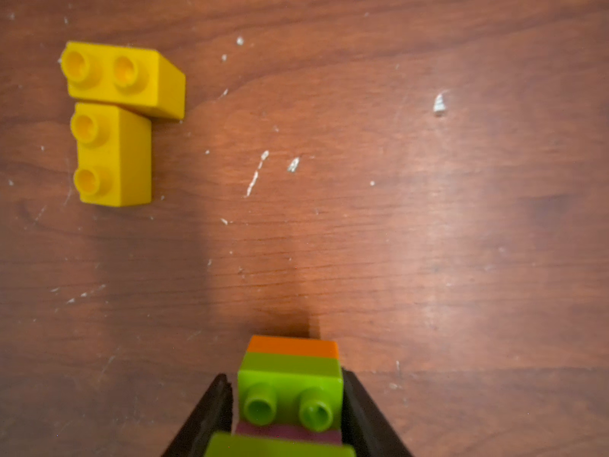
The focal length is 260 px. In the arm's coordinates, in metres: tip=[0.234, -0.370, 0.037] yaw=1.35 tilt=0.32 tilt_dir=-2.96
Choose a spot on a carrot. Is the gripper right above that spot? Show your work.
Carrot: pixel (289, 389)
Going straight down, the gripper lands at: (286, 381)
Error right in the image: about 0.003 m
Error up in the image: about 0.009 m, ignoring height (the point only appears below the landing spot because of the viewpoint)
Image right, in the arm's axes = (cos(yaw), sin(yaw)) = (cos(1.35), sin(1.35)) = (0.219, 0.976)
Image up, in the arm's axes = (-sin(yaw), cos(yaw)) = (-0.976, 0.219)
Move = error right * image right + error up * image up = 0.003 * (0.219, 0.976) + 0.009 * (-0.976, 0.219) = (-0.008, 0.005) m
Target = tip + move = (0.234, -0.370) + (-0.008, 0.005) = (0.226, -0.365) m
Distance to move = sqrt((-0.008)^2 + 0.005^2) = 0.009 m
Lined up (within 0.02 m)? 0.009 < 0.02, so yes
